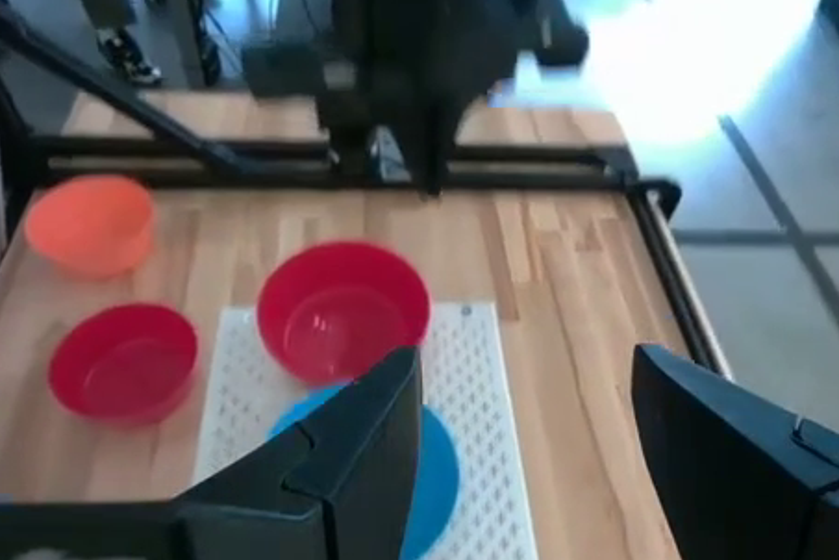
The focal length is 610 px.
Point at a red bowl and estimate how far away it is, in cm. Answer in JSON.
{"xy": [345, 297], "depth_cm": 46.8}
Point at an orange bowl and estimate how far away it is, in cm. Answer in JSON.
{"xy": [89, 221], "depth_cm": 64.7}
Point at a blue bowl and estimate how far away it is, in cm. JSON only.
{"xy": [436, 488], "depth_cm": 37.1}
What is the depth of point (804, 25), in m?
3.23
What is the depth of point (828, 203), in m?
2.25
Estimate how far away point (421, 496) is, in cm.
38.0
